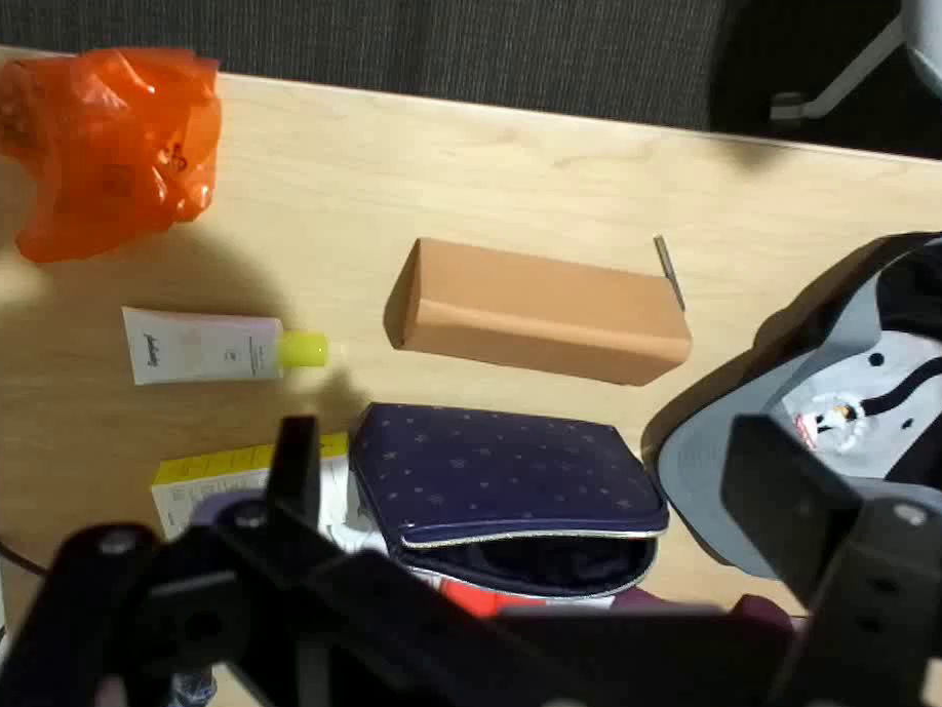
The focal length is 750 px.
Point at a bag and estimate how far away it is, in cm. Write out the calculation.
Position in the image: (106, 116)
Endpoints: (88, 53), (111, 247)
Apparent span = √((111 - 88)² + (247 - 53)²) = 195 px
True span ≈ 10.3 cm
Depth = focal length · true span / apparent span = 750 · 10.3 / 195 = 39.6 cm
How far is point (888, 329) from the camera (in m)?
0.481
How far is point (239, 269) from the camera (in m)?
0.469
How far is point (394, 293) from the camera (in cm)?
47.8
